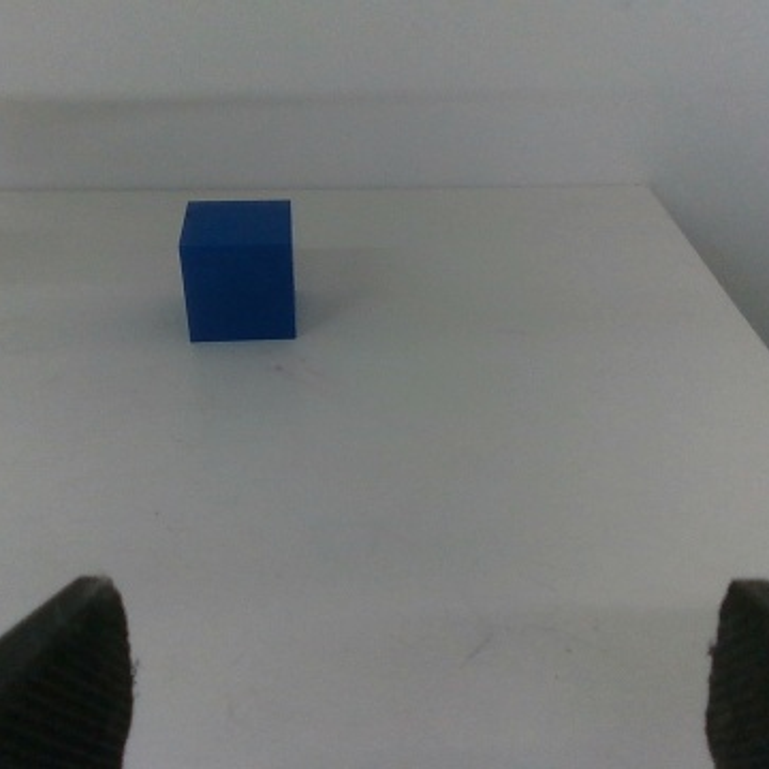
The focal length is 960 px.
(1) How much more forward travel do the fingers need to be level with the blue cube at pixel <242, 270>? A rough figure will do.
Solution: To be level with the blue cube at pixel <242, 270>, the gripper must still advance 0.34 m.
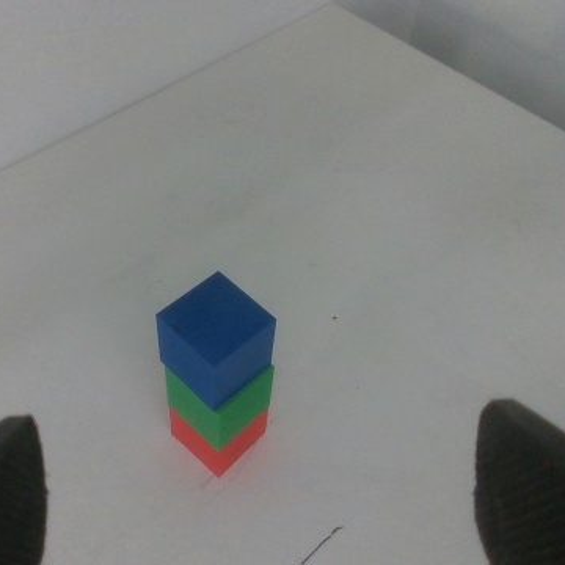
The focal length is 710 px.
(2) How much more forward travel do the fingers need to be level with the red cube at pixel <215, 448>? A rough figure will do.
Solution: To be level with the red cube at pixel <215, 448>, the gripper must still advance 0.30 m.
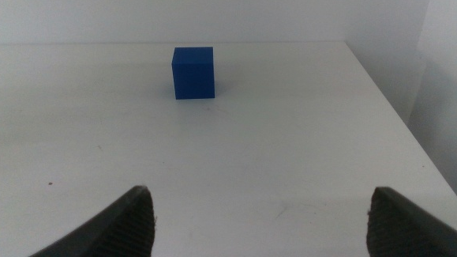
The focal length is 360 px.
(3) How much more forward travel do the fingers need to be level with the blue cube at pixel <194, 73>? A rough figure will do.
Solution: To be level with the blue cube at pixel <194, 73>, the gripper must still advance 0.34 m.
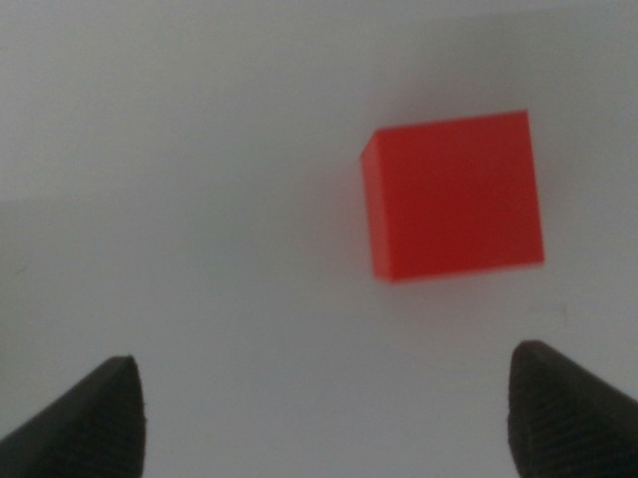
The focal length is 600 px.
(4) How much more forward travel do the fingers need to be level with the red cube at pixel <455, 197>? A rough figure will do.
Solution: To be level with the red cube at pixel <455, 197>, the gripper must still advance 0.09 m.
